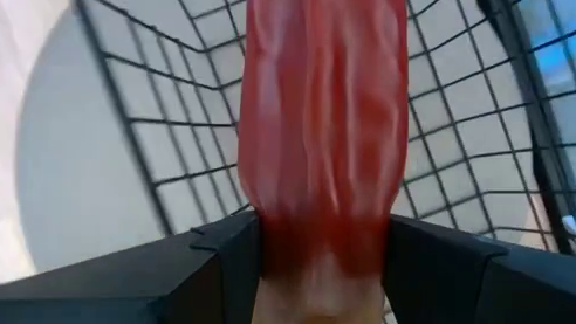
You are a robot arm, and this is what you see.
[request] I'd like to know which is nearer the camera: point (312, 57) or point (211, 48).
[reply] point (312, 57)
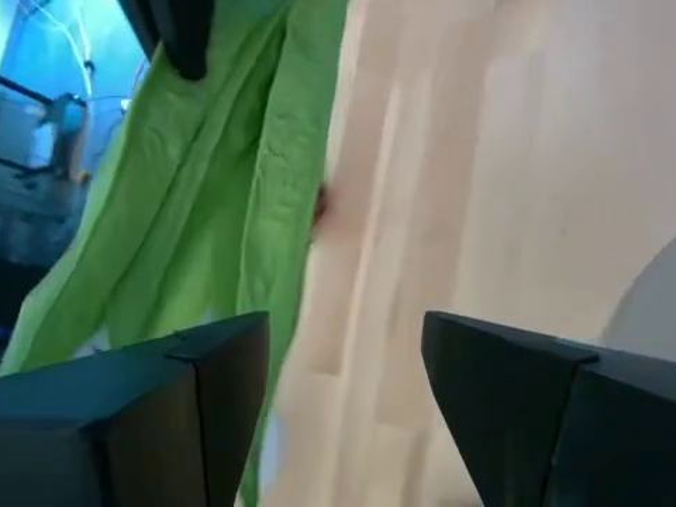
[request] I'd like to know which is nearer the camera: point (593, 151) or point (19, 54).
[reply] point (593, 151)
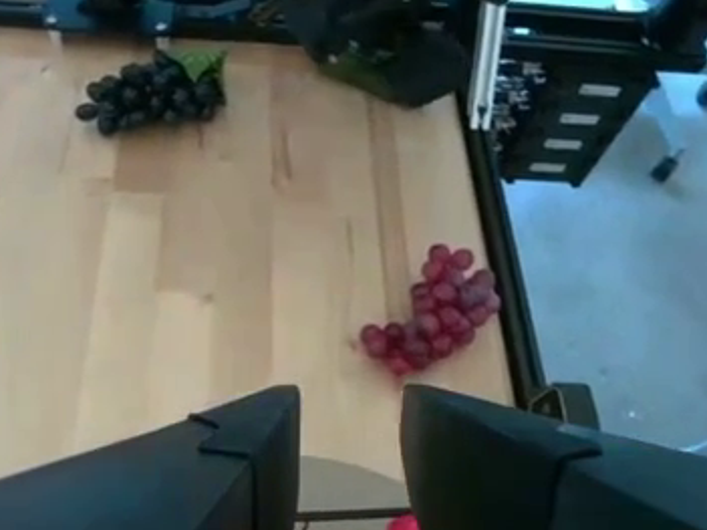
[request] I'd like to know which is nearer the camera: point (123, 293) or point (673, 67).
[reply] point (123, 293)
